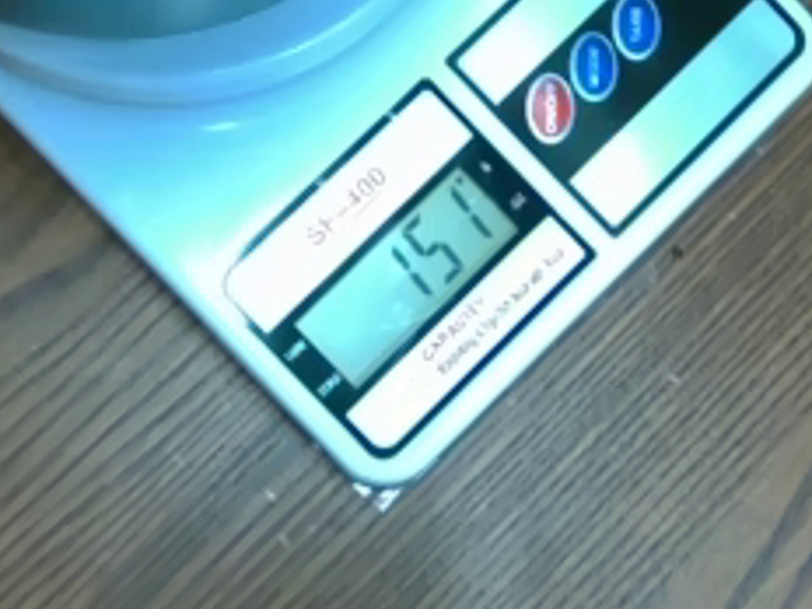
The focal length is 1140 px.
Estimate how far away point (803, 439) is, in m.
0.27
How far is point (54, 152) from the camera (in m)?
0.26
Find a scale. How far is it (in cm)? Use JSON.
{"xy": [390, 162], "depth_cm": 25.5}
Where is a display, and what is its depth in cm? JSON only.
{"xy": [421, 260], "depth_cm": 25.4}
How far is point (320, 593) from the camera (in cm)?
26.0
